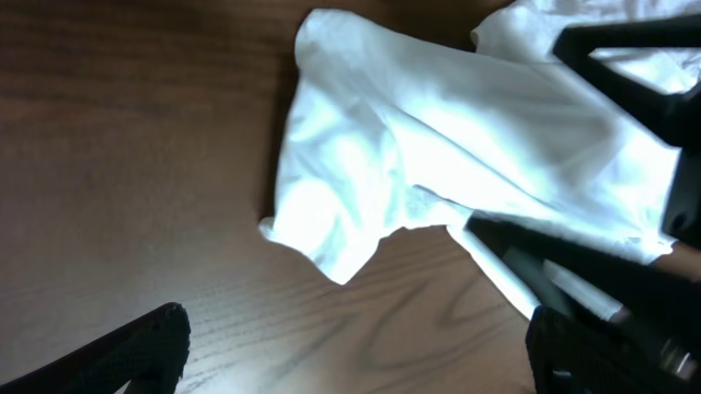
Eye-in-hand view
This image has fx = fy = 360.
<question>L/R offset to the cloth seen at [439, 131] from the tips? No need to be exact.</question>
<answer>right by 8 centimetres</answer>
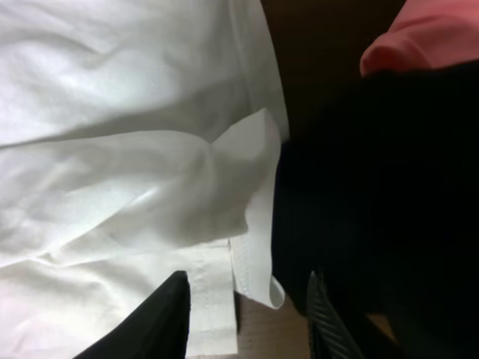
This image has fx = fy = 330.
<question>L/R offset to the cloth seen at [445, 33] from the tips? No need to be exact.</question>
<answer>right by 9 centimetres</answer>
